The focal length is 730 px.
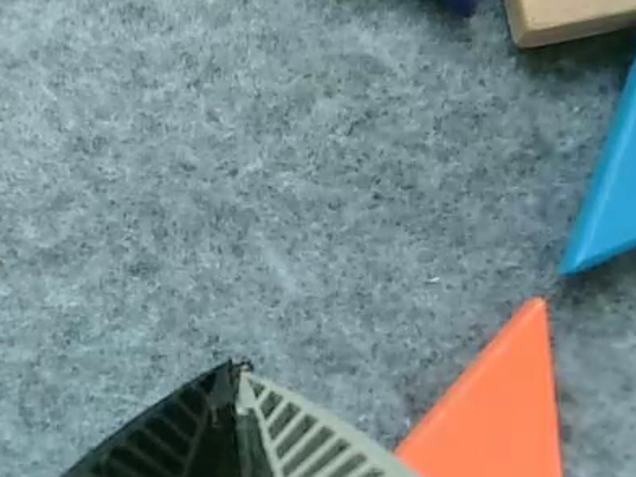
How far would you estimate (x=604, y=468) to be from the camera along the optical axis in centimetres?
12.8

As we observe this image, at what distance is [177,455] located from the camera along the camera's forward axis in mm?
98

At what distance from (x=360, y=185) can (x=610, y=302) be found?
0.159 feet

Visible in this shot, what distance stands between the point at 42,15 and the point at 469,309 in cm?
9.6

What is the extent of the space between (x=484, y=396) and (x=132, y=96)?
0.08 m

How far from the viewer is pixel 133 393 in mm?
130

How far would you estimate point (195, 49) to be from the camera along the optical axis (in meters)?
0.14

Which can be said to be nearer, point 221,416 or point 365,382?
point 221,416

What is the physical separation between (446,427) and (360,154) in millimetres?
50

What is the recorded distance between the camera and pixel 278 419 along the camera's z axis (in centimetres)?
10.4

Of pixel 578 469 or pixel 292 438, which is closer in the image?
pixel 292 438

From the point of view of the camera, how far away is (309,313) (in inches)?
5.19

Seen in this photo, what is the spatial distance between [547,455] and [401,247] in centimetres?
4.2

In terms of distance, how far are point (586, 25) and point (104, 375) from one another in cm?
10.4

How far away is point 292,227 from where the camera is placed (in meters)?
0.13

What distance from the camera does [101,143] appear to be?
5.35 inches

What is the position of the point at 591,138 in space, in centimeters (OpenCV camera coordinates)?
(4.9, -1.8, 13.6)

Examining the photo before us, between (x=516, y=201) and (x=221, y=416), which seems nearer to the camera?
(x=221, y=416)

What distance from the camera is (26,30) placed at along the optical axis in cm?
13.9

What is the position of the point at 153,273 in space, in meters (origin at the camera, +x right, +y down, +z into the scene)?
(-0.030, 0.006, 0.133)

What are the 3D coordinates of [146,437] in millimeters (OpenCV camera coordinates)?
(-24, 28, 102)
